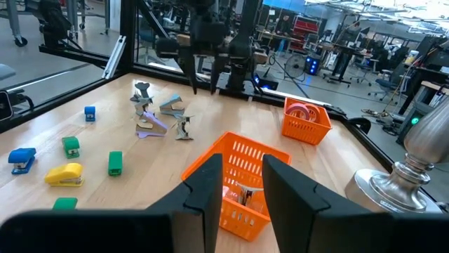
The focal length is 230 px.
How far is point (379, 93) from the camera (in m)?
3.799
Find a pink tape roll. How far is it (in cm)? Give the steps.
Location: (297, 109)
Opposite edges: (287, 107), (309, 113)
Span in pixels = √((309 − 287)² + (113 − 107)²) = 23 px
Real span ≈ 5.8 cm
Depth = focal length × real span ÷ span in pixels = 230 × 5.8 ÷ 23 = 58.0 cm
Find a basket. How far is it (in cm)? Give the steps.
Location: (302, 129)
Opposite edges: (284, 116), (329, 129)
Span in pixels = √((329 − 284)² + (129 − 116)²) = 47 px
Real span ≈ 10.3 cm
Depth = focal length × real span ÷ span in pixels = 230 × 10.3 ÷ 47 = 50.4 cm
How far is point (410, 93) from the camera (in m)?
3.443
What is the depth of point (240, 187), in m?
0.340
